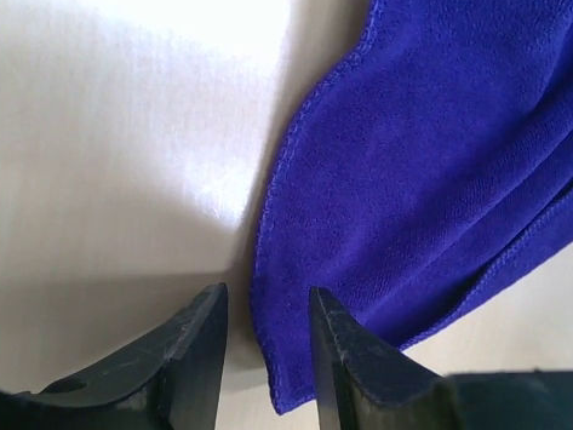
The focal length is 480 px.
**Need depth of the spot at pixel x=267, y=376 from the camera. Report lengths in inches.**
I'd say 6.7in.

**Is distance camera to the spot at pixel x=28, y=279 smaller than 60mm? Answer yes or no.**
No

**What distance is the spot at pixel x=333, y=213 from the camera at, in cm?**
Close to 16.1cm.

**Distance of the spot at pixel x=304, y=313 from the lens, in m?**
That's 0.163m.

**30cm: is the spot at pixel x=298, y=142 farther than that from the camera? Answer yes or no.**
No

